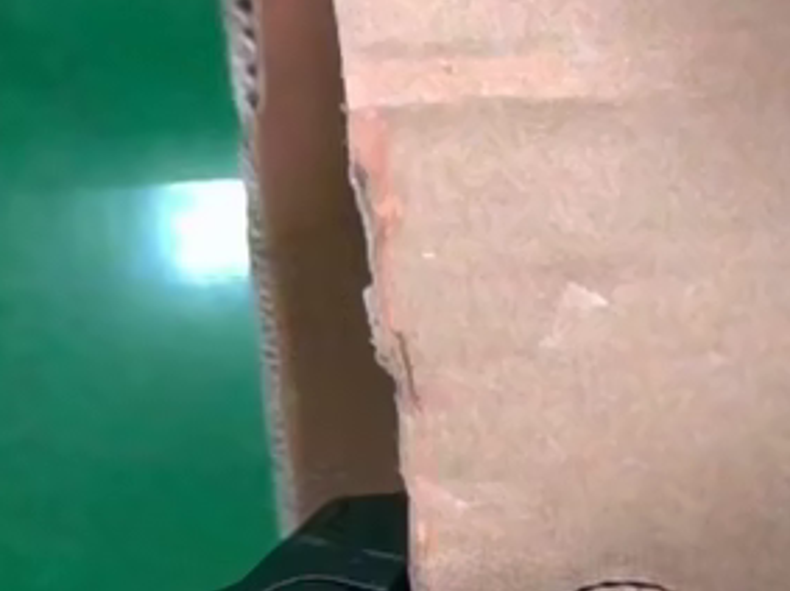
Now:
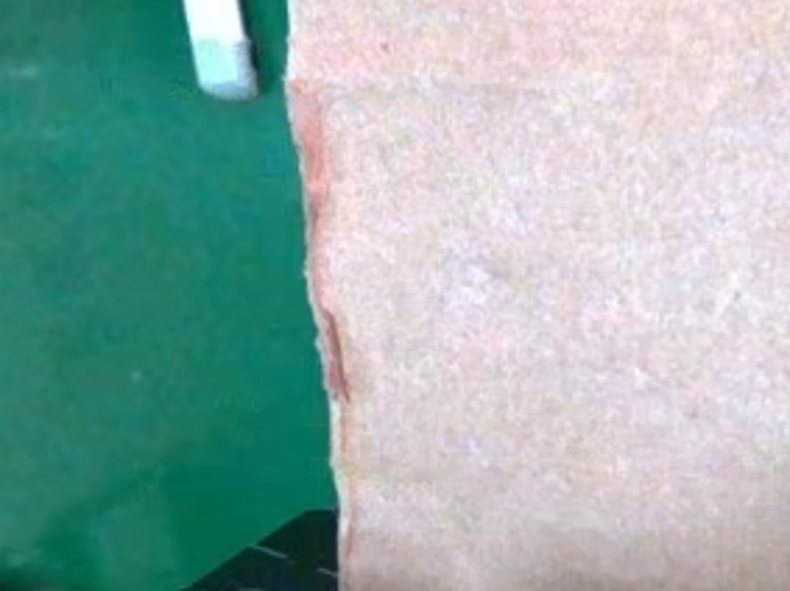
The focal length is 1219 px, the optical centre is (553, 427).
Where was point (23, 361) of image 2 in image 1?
out of view
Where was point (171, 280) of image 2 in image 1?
out of view
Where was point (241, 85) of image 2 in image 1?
out of view
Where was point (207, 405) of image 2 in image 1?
out of view
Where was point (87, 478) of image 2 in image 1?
out of view
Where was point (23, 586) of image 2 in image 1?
out of view
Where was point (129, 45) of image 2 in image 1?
out of view
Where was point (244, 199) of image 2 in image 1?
out of view
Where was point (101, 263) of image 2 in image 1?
out of view
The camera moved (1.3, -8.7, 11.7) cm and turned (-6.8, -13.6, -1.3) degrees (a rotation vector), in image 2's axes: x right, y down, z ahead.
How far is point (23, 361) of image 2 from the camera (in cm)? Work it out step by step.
In image 1: out of view, so can't triangulate
Estimated depth ≈ 193.6 cm
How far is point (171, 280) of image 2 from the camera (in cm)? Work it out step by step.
In image 1: out of view, so can't triangulate
Estimated depth ≈ 172.1 cm
